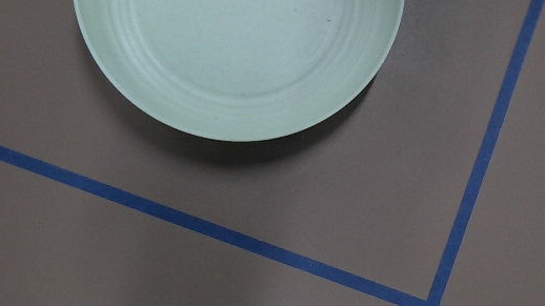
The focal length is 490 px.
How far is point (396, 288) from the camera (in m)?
0.359
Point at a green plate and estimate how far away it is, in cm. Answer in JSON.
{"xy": [230, 46], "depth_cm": 35.4}
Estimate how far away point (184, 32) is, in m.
0.352
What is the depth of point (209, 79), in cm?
35.2
